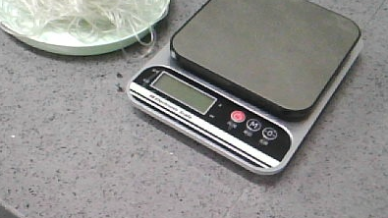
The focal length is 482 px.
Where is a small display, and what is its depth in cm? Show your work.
Position in the image: (179, 91)
Endpoints: (157, 78), (211, 107)
Span in the image = √((211 - 157)² + (107 - 78)²) = 61 px
Actual span ≈ 5.4 cm
Distance from the camera = focal length · actual span / span in the image = 482 · 5.4 / 61 = 42.7 cm
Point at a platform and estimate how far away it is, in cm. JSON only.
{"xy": [265, 42], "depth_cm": 42.7}
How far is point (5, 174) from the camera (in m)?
0.373
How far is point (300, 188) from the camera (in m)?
0.384
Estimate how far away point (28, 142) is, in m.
0.391
